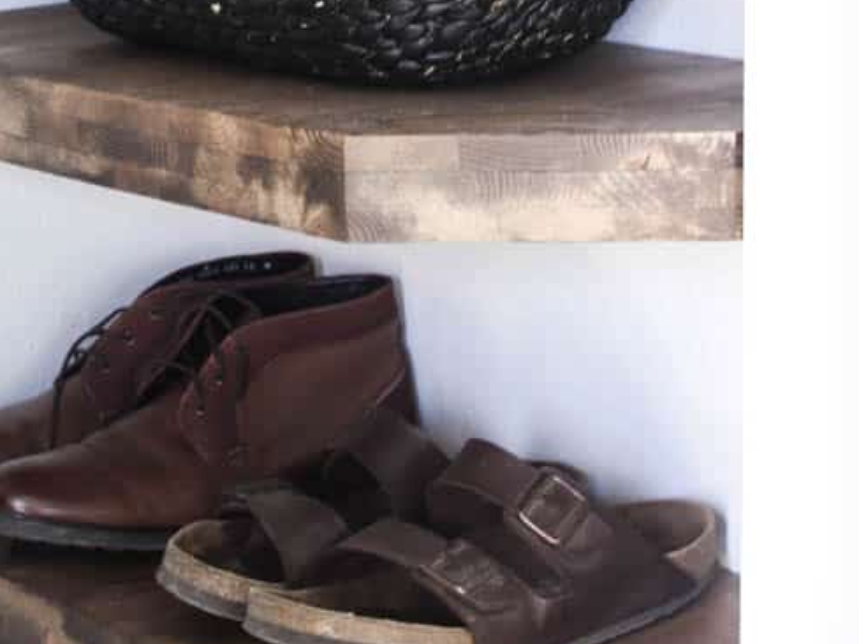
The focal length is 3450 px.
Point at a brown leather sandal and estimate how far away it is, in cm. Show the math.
Location: (499, 574)
Endpoints: (245, 620), (713, 535)
Apparent size = √((713 - 245)² + (620 - 535)²) = 476 px
Real size ≈ 23.6 cm
Distance = focal length · real size / apparent size = 3450 · 23.6 / 476 = 171.1 cm
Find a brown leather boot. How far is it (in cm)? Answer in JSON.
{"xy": [215, 419], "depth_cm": 192.1}
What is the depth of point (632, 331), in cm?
187.1
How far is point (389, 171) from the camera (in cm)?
161.6
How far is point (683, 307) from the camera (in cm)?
184.3
